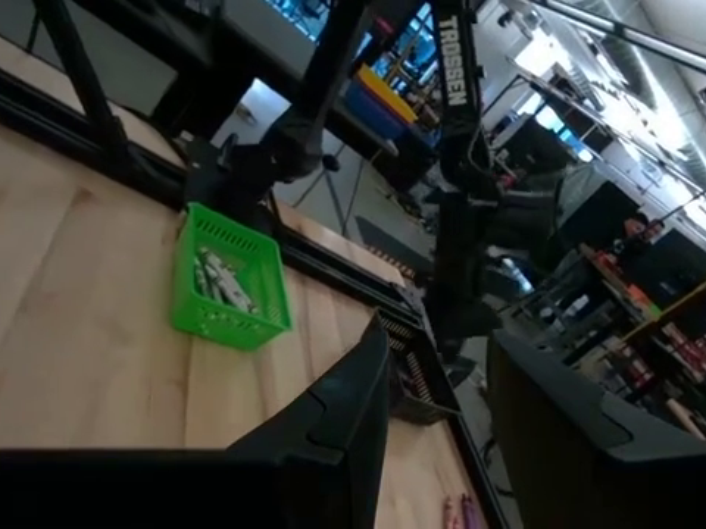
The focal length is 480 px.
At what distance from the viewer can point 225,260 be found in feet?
1.907

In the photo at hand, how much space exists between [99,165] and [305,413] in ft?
1.906

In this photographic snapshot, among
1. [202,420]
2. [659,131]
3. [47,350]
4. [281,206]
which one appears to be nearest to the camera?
[47,350]

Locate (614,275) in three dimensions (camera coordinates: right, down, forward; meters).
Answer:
(2.000, 0.084, 3.479)

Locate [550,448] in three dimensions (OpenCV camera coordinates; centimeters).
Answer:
(3.0, 2.8, 7.0)

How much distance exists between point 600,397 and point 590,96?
5.581m

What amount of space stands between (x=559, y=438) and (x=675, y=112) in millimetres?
5595

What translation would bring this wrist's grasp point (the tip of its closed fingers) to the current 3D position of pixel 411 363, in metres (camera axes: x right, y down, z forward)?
(0.068, 0.130, 0.605)

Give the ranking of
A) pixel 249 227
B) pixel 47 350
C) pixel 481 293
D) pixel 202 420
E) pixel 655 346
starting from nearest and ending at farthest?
1. pixel 47 350
2. pixel 202 420
3. pixel 481 293
4. pixel 249 227
5. pixel 655 346

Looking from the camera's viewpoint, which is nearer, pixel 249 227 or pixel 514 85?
pixel 249 227

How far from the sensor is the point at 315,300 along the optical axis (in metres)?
0.681

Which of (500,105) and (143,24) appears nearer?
(143,24)

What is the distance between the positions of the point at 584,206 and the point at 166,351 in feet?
16.556

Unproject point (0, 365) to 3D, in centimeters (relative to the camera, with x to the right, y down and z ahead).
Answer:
(-23.9, 6.9, 34.4)

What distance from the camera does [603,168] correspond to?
15.614 feet

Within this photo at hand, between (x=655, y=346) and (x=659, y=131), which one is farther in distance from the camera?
(x=659, y=131)

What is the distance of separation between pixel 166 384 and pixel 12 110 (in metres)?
0.337

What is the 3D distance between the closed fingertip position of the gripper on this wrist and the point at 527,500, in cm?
3.7

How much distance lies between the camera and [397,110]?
1074mm

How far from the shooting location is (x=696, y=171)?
4.439m

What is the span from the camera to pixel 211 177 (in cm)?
67.0

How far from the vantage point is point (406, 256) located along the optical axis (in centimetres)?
376.1

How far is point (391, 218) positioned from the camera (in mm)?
4216

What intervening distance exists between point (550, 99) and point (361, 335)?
4.995 metres

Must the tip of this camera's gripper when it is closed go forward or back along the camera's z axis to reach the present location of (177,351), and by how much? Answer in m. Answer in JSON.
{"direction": "forward", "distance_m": 0.344}

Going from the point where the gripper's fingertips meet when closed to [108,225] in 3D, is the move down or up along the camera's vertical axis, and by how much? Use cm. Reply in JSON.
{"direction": "up", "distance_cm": 5.9}

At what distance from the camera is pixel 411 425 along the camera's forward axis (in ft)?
2.011
